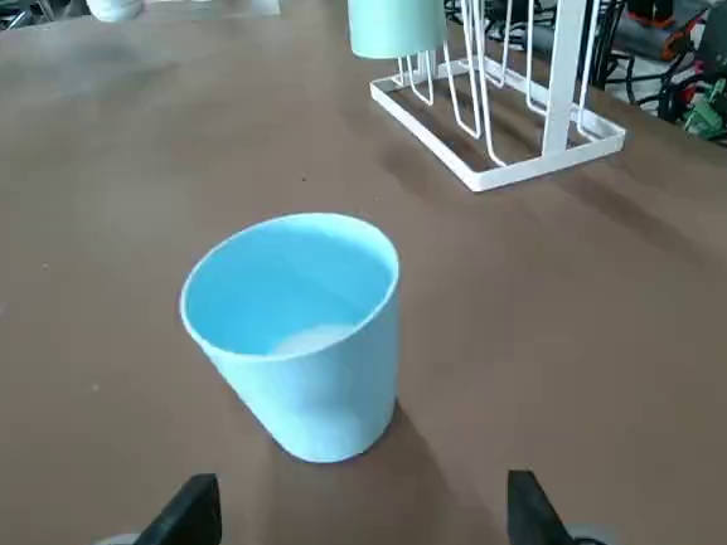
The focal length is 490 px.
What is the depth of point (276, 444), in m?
0.215
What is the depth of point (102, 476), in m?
0.212
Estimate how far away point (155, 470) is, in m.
0.211
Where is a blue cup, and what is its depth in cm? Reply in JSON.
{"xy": [290, 305], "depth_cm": 21.8}
